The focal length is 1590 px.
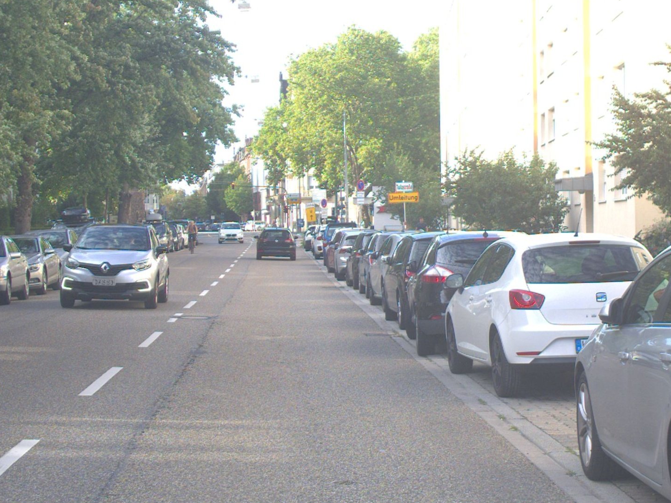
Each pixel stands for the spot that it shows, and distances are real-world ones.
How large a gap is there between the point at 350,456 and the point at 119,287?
19093 mm

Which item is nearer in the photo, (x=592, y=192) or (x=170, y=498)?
(x=170, y=498)

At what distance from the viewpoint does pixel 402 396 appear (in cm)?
1449

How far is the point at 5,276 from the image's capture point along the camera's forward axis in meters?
31.5

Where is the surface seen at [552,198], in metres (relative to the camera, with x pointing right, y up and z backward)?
(7.91, 1.93, -58.05)

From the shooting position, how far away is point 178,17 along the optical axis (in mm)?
66830

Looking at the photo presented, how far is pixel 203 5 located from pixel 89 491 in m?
61.8

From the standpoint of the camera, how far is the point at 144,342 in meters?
20.6

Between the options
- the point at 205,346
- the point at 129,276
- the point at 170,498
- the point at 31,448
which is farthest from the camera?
the point at 129,276

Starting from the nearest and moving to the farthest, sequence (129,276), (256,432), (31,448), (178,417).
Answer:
(31,448) → (256,432) → (178,417) → (129,276)

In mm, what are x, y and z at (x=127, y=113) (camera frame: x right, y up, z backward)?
(-9419, 6213, -72186)

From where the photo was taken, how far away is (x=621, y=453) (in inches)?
361

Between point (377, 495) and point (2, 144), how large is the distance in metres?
35.9

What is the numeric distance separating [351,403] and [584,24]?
47.8 m

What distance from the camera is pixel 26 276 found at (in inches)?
1240

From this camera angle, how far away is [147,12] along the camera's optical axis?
2840 inches

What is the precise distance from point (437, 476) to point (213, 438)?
90.7 inches

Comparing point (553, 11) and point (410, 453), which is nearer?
point (410, 453)

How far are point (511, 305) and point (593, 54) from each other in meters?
44.5

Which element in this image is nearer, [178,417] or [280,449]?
[280,449]

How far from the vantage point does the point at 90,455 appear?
10451mm

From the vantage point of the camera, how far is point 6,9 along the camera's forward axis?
1631 inches

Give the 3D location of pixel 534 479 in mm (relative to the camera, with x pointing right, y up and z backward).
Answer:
(1209, -1373, -9676)
